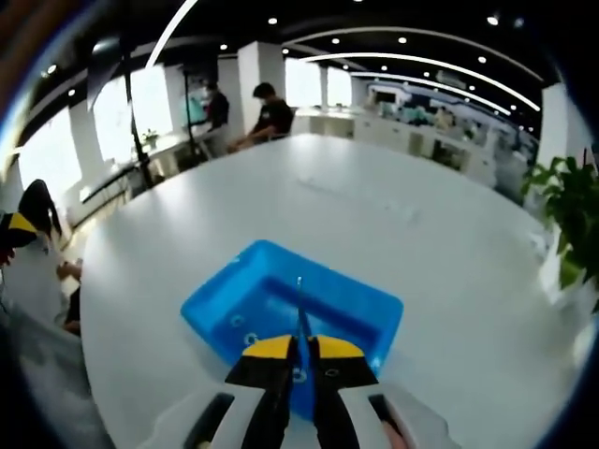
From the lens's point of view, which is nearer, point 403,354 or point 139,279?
point 403,354

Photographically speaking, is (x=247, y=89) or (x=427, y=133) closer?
(x=427, y=133)

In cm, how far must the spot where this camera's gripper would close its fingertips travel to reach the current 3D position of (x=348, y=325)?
8.7

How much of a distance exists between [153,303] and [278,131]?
2.009 m

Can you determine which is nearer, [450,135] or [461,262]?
[461,262]

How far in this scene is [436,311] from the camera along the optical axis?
19.5 centimetres

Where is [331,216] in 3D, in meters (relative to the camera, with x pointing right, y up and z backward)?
(0.054, 0.040, -0.359)

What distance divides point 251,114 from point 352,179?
3287 millimetres

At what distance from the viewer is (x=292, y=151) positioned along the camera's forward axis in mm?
733

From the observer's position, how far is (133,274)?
0.249m

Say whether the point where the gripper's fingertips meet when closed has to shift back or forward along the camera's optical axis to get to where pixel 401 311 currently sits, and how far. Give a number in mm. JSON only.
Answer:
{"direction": "forward", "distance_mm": 26}

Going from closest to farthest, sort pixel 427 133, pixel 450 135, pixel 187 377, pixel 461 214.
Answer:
pixel 187 377
pixel 461 214
pixel 427 133
pixel 450 135

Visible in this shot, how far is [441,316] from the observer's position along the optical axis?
0.189 meters

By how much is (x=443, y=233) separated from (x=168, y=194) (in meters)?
0.708

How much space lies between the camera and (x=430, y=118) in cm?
323.9

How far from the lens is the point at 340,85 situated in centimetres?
416.1

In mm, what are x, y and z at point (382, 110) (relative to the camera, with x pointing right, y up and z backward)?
(1864, 2972, -3635)

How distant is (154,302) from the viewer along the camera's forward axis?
213 millimetres

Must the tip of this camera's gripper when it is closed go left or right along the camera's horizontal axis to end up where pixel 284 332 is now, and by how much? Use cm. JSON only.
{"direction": "left", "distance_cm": 2.3}

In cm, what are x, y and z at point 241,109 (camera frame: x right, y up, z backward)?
(-108.8, 233.2, -292.3)

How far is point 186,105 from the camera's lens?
1.167 m

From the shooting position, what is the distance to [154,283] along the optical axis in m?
0.238

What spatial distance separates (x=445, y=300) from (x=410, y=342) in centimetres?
8.7

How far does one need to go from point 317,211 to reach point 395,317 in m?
0.257

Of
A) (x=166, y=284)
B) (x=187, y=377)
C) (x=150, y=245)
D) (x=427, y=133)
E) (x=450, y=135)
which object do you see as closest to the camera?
(x=187, y=377)

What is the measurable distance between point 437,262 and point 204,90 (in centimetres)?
219.3

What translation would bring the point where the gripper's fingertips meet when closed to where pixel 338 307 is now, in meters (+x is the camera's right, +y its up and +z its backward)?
(0.035, -0.012, -0.076)
